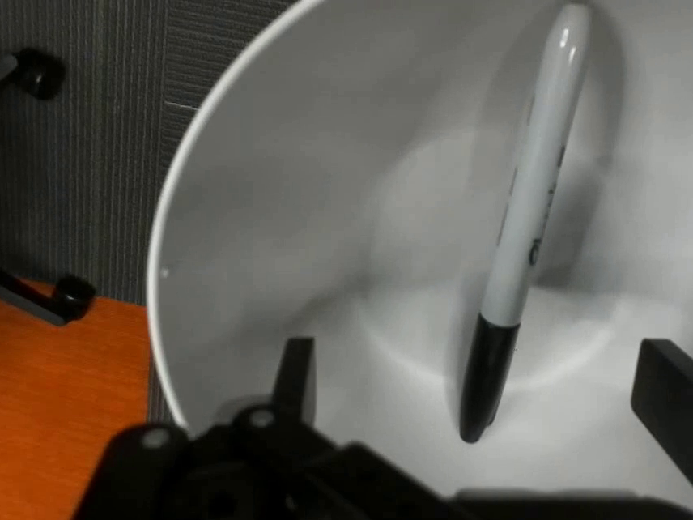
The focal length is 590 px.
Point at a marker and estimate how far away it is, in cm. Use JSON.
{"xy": [560, 75], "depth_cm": 14.0}
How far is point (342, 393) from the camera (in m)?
0.197
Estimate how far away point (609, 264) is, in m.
0.183
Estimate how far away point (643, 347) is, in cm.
15.4
